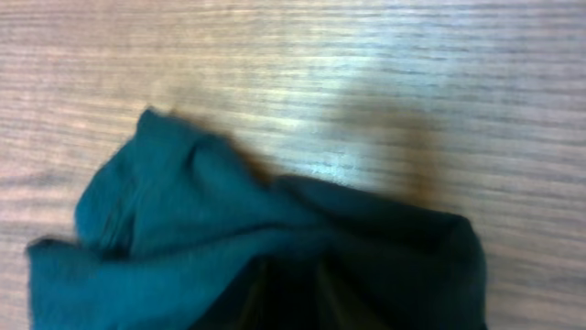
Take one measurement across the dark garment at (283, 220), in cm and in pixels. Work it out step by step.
Physical span ~ 14.3 cm
Edge pixels: (76, 220), (466, 220)
Span in the image = 466 - 76 = 390 px
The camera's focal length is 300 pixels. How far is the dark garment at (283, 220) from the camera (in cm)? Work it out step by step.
Depth = focal length * physical span / span in the image = 300 * 14.3 / 390 = 11.0 cm
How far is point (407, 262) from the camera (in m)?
0.088
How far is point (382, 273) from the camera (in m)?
0.088
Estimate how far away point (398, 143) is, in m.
0.094
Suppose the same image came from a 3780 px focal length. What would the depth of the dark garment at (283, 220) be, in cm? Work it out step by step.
Depth = focal length * physical span / span in the image = 3780 * 14.3 / 390 = 138.6 cm
